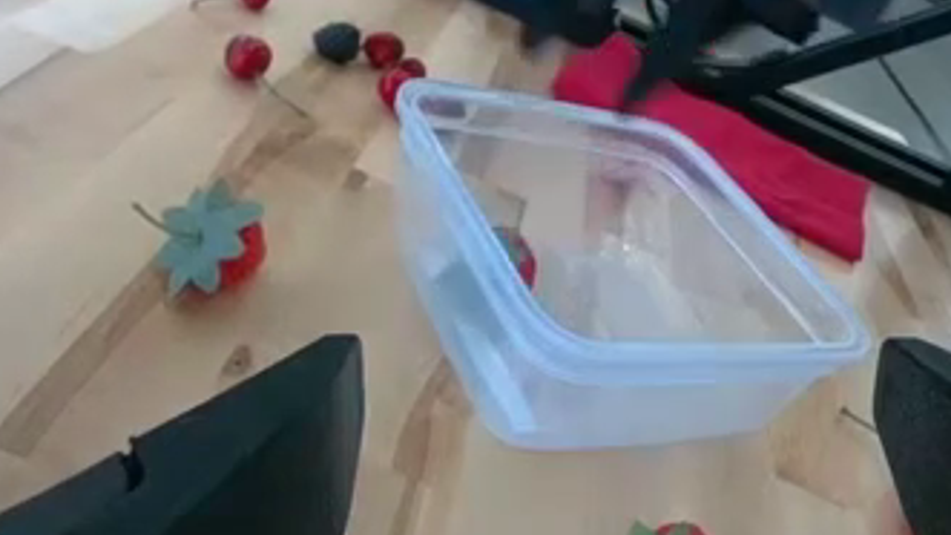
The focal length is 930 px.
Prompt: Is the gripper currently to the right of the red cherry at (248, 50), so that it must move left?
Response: yes

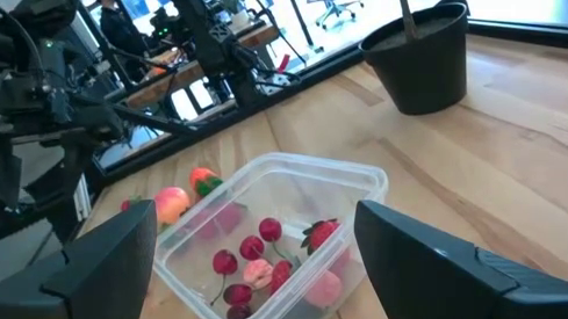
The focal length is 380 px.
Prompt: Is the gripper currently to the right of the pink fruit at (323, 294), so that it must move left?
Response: no

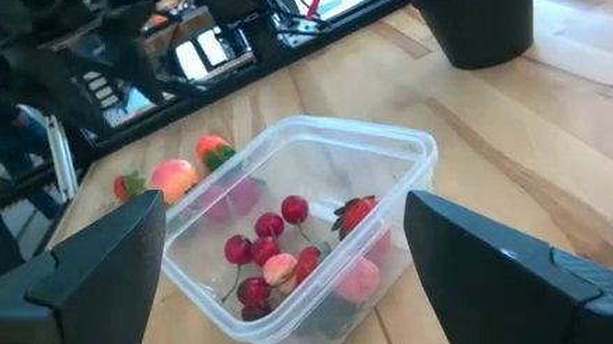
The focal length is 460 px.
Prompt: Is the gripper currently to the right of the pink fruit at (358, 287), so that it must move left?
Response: no

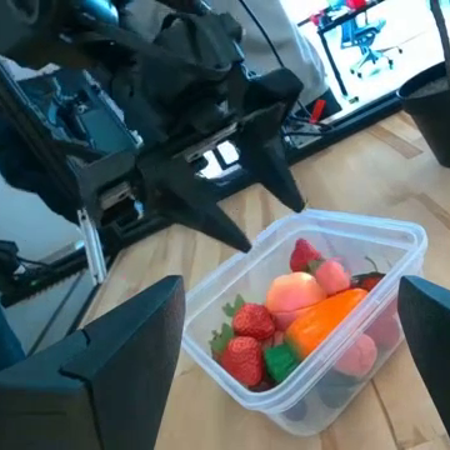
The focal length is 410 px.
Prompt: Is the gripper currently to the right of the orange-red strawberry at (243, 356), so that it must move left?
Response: yes

